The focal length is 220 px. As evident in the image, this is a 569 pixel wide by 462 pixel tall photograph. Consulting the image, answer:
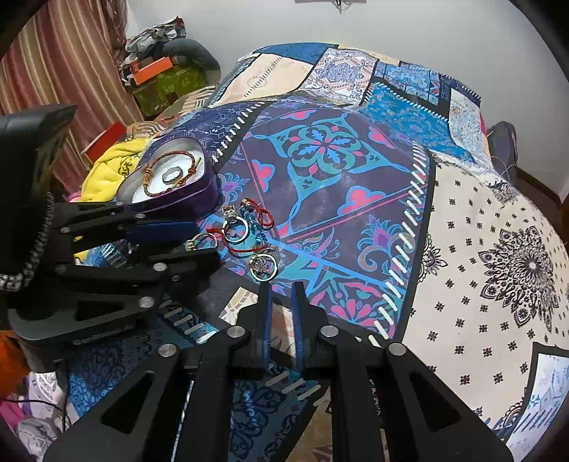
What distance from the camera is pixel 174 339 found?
12.0cm

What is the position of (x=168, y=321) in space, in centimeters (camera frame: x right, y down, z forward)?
(-7.4, 5.8, 12.8)

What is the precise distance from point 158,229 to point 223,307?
0.246 feet

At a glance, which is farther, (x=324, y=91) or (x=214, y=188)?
(x=324, y=91)

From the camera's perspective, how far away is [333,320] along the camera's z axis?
0.409ft

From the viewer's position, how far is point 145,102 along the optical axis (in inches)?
49.59

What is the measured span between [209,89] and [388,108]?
2.851ft

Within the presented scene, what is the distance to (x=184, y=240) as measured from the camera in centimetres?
16.6

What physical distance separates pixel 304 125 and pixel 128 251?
0.691 feet

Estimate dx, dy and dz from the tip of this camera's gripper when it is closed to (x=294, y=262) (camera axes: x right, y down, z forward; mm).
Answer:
(11, -17, 24)

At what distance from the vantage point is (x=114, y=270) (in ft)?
0.293

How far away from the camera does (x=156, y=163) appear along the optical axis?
0.642 feet

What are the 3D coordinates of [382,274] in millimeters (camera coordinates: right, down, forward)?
(73, 28, 139)

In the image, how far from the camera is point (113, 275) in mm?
86

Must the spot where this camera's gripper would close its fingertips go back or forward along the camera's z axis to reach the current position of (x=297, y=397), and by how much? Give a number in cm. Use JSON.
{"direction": "back", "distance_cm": 3.1}

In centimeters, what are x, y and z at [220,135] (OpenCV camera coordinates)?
(-6.8, -11.9, 23.7)

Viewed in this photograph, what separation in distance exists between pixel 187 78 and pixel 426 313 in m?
1.832

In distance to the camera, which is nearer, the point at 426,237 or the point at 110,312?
the point at 110,312

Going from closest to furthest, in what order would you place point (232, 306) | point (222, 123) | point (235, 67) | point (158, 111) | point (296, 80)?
point (232, 306)
point (222, 123)
point (296, 80)
point (235, 67)
point (158, 111)

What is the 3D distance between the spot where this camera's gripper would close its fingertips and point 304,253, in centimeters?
4.0

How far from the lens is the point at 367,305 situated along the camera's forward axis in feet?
0.418

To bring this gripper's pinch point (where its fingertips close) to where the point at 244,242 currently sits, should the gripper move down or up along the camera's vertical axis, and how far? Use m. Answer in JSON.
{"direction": "up", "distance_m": 0.031}

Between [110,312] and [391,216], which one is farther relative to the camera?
[391,216]

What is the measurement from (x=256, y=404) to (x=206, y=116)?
1.040ft

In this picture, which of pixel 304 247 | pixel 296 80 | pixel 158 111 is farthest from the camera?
pixel 158 111

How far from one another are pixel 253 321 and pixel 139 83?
1.696 m

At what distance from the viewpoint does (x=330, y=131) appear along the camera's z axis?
7.83 inches
